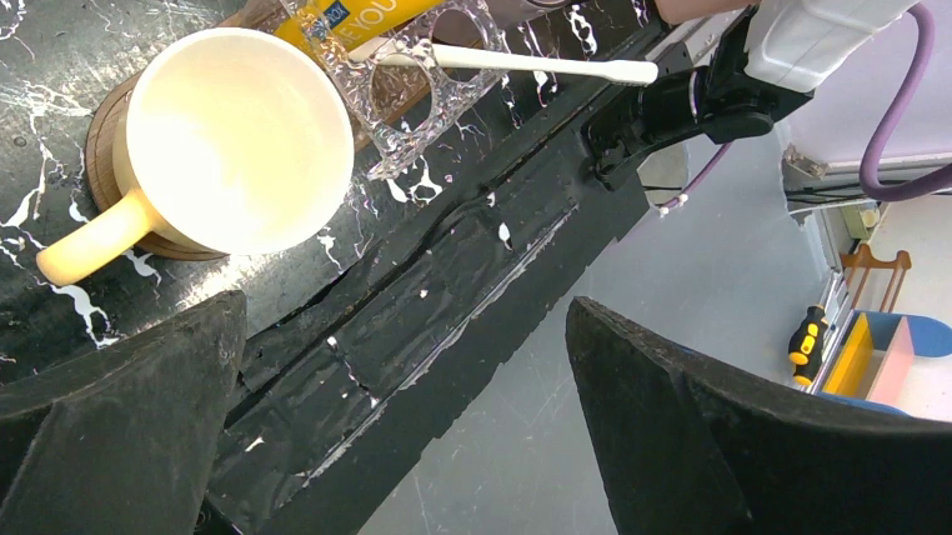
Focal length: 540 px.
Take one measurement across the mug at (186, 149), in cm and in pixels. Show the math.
True size ≈ 6.7 cm
Opposite edges: (170, 47), (202, 249)
Size in the image = √((202 - 170)² + (249 - 47)²) = 205 px
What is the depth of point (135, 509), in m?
0.09
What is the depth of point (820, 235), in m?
0.79
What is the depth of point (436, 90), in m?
0.27
